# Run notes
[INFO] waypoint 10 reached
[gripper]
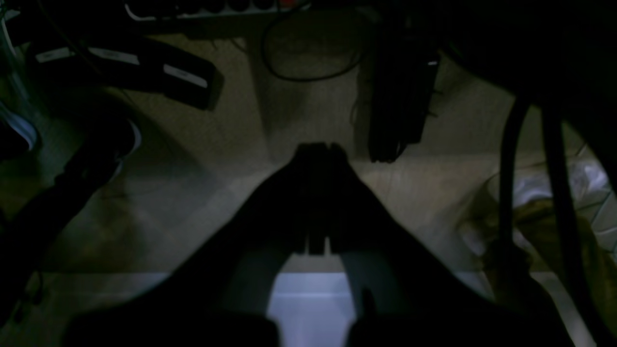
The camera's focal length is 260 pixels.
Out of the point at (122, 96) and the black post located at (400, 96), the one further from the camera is the point at (122, 96).
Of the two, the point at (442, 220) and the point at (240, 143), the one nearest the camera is the point at (240, 143).
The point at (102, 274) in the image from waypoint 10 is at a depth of 1187 mm.
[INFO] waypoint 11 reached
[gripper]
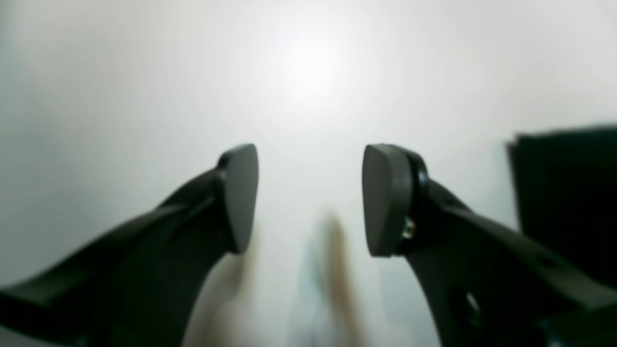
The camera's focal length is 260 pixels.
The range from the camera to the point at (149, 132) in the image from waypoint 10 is 707 mm.
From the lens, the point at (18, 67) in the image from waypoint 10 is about 601 mm away.
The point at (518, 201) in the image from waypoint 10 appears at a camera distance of 732 mm.
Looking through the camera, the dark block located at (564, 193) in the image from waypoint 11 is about 181 mm away.
